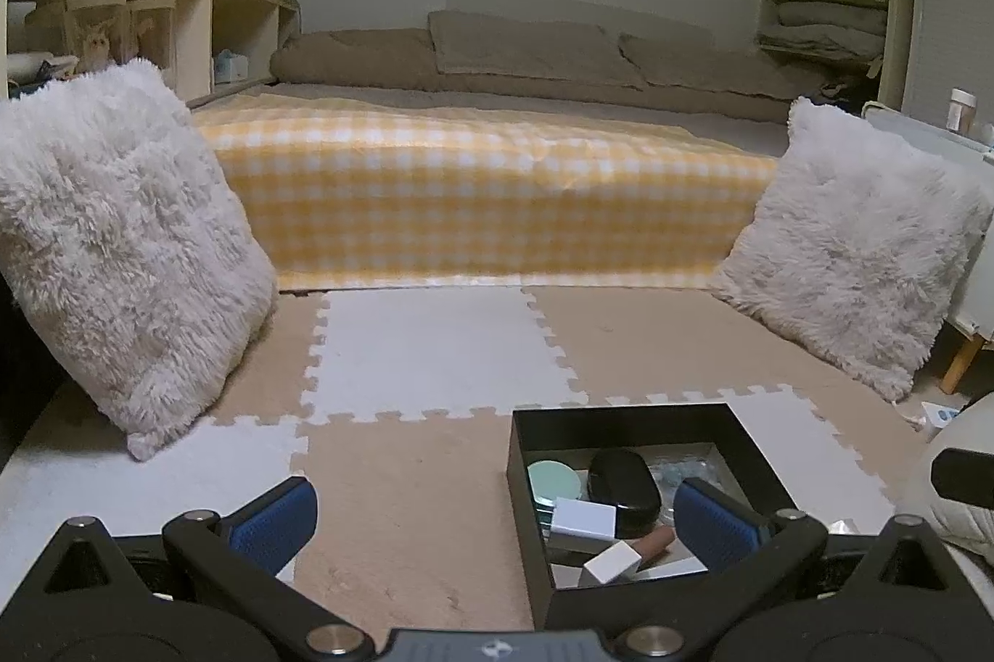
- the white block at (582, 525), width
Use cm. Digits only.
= 4.5
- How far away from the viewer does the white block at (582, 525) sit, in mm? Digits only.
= 367
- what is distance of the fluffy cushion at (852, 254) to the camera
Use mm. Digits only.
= 612
